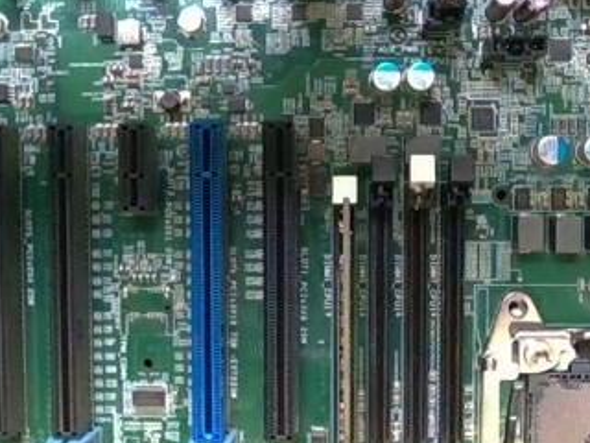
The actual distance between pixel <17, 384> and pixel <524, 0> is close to 7.1 inches.
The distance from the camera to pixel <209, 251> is 8.0 inches.
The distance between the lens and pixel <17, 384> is 8.3 inches.
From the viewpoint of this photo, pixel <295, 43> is 8.2 inches away.
